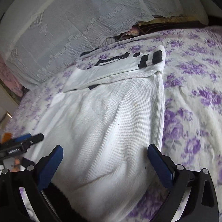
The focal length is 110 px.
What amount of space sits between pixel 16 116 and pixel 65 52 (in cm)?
68.1

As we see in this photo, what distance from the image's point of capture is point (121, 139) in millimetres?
128

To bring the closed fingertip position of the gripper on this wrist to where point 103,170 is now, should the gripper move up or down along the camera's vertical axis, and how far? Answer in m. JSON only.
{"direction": "down", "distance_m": 0.023}

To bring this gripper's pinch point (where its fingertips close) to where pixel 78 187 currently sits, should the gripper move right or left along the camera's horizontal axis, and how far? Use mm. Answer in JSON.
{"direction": "left", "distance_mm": 32}

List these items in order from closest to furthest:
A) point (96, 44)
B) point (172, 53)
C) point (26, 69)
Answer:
point (172, 53), point (96, 44), point (26, 69)

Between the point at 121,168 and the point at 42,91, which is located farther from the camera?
the point at 42,91

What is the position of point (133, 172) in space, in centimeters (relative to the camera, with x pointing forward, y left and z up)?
(9.3, -2.3, -6.2)

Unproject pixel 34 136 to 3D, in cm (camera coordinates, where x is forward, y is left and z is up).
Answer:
(17.9, 16.5, -5.4)

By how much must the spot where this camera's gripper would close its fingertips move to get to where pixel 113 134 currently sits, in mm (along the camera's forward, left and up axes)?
(8, -8, 12)

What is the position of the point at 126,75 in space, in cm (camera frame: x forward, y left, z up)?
(22.8, -3.5, 8.0)

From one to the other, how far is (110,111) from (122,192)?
124mm

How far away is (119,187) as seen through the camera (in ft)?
0.275

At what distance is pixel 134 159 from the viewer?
0.337ft

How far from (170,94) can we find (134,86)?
0.073m

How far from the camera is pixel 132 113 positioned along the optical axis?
15.1cm

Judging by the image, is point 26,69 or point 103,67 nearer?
point 103,67

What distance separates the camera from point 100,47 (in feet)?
2.053

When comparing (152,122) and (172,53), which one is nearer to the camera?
(152,122)

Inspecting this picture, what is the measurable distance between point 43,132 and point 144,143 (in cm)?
23.8

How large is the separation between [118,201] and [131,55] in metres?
0.397

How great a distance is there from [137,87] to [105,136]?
0.114 metres

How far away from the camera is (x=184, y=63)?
19.0cm

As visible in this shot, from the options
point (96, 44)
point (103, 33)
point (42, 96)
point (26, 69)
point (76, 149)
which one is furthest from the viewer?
point (26, 69)

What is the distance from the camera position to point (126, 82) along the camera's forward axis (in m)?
0.222

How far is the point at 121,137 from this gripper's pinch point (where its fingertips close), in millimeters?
21

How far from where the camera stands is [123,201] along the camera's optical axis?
0.236 feet

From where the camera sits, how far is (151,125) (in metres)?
0.124
